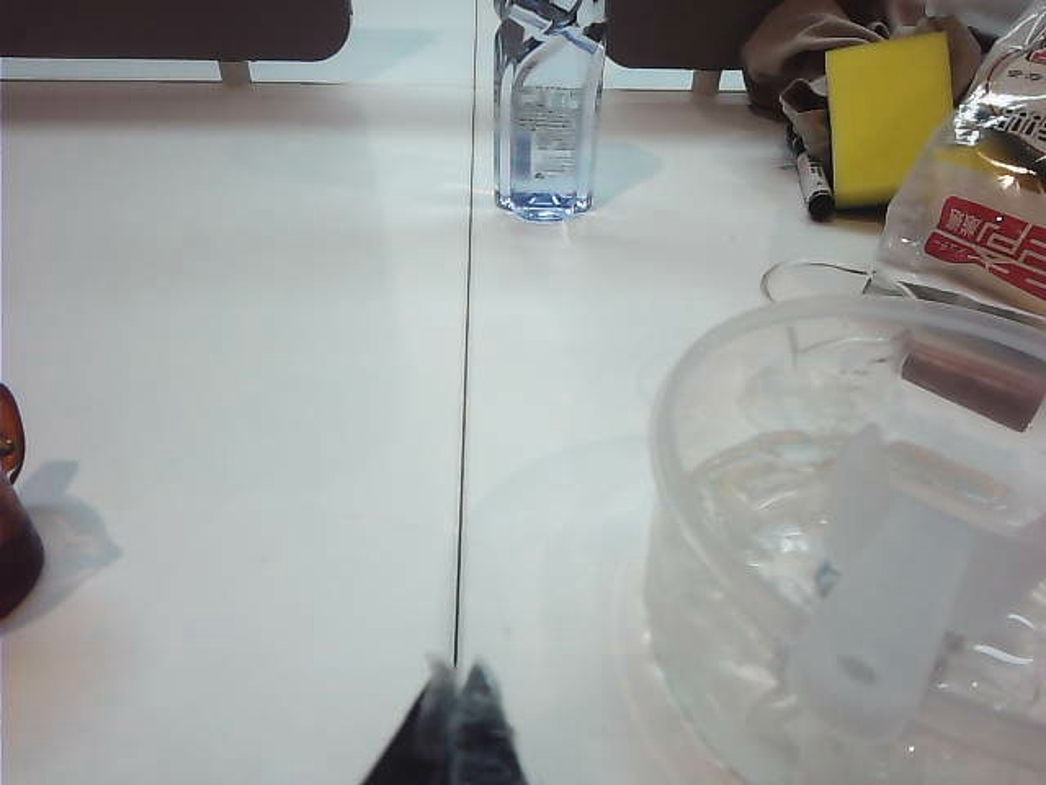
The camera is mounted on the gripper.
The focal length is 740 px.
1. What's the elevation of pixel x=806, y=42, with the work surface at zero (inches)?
2.7 inches
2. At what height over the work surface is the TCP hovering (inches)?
4.4 inches
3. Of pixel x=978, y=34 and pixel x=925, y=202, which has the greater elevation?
Pixel x=978, y=34
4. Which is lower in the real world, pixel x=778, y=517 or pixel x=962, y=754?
Pixel x=778, y=517
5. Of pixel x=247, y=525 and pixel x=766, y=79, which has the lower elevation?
Pixel x=247, y=525
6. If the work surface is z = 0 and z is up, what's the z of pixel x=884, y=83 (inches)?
2.8 inches
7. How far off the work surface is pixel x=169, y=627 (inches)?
0.0 inches
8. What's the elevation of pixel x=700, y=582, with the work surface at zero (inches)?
0.7 inches
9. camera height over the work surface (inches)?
7.9 inches
